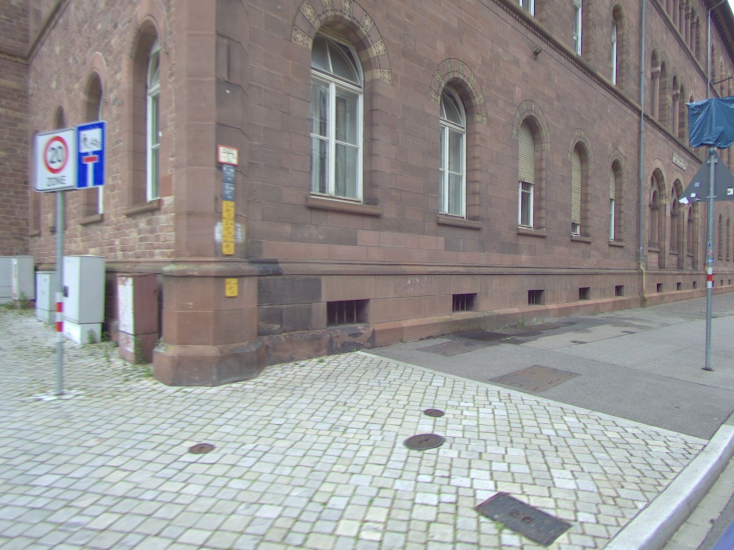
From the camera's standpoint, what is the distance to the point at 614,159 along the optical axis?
15682 mm

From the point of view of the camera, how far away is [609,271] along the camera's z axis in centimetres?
1513

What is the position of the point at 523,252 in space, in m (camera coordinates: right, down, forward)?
(3.79, -0.53, 11.36)

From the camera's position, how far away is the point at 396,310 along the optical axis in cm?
801

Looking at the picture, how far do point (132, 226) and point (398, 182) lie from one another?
4.52 m

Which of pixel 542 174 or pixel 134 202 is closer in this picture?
pixel 134 202

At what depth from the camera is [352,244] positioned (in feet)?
24.5

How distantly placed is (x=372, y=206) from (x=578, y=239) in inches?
337

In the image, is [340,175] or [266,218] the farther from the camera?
[340,175]

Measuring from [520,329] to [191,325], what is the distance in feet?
22.9

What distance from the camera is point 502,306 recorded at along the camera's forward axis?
34.3 feet

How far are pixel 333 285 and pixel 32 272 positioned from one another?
32.9 feet

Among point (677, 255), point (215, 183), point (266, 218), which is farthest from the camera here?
point (677, 255)

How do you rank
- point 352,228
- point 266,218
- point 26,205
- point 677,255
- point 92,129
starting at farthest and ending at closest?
point 677,255, point 26,205, point 352,228, point 266,218, point 92,129

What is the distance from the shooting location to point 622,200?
1660 cm

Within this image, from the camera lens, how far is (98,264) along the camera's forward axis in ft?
26.3

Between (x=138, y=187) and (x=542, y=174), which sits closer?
(x=138, y=187)

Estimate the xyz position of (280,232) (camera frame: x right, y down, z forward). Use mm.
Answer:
(-1188, -557, 6523)

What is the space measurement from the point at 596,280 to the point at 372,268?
9826mm

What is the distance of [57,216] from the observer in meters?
12.2

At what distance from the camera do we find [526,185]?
12608 mm

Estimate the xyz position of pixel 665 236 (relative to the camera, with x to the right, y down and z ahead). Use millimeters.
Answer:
(13238, -1633, 20619)

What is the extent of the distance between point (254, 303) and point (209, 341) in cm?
78
